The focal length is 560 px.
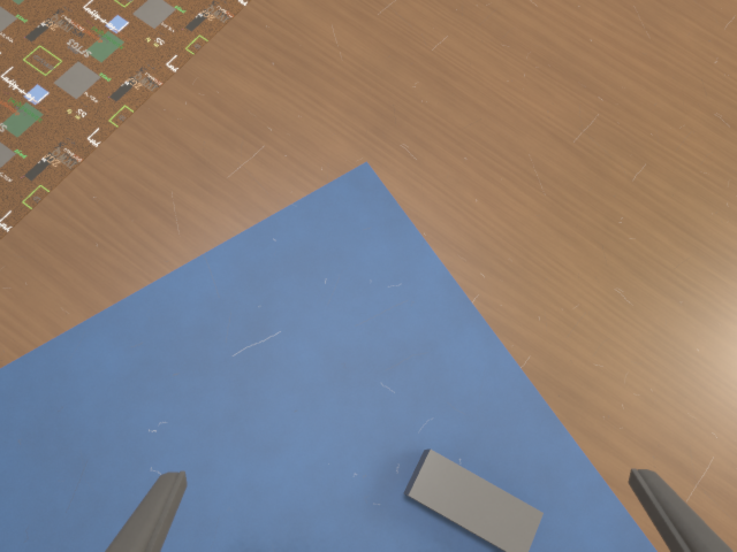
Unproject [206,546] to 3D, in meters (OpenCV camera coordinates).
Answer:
(-0.100, 0.167, 0.347)

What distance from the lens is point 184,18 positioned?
143.2 centimetres

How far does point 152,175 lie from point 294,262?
126mm

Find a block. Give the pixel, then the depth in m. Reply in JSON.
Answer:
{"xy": [473, 503], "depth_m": 0.352}

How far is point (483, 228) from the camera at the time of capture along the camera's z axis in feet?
1.43

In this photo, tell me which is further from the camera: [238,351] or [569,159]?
[569,159]

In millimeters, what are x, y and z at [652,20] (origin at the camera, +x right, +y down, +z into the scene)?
(261, -236, 518)

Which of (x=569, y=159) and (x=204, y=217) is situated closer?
(x=204, y=217)

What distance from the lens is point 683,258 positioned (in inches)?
17.51

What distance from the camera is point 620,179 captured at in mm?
461

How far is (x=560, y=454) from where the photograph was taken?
1.269 feet

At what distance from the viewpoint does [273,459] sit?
36.7 cm

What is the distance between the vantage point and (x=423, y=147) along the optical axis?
0.45 meters

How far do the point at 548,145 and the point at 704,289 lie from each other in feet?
0.54

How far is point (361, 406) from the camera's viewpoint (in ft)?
1.26

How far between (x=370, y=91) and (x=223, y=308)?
21.4cm

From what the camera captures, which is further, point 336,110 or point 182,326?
point 336,110

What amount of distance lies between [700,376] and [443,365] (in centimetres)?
19.3
